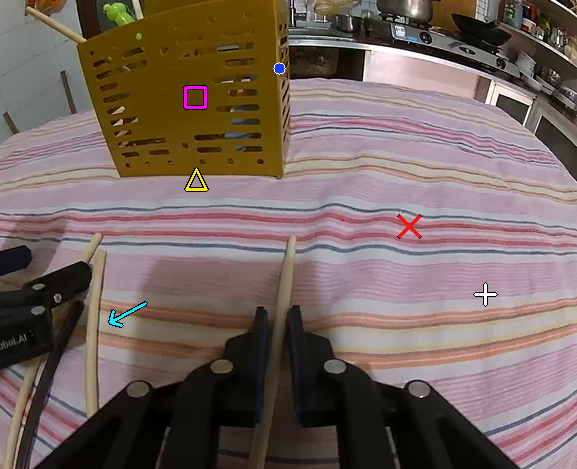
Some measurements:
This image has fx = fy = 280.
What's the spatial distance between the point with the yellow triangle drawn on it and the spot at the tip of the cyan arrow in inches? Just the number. 5
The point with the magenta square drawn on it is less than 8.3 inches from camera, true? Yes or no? Yes.
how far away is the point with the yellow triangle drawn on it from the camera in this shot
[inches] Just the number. 8
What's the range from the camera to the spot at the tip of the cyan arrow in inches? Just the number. 5
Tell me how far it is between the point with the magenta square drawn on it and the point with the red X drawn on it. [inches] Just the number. 6
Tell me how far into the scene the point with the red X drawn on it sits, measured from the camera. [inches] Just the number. 6
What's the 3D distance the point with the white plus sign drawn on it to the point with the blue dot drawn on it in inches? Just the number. 7
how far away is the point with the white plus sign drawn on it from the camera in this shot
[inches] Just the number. 5
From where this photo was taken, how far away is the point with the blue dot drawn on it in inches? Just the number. 6
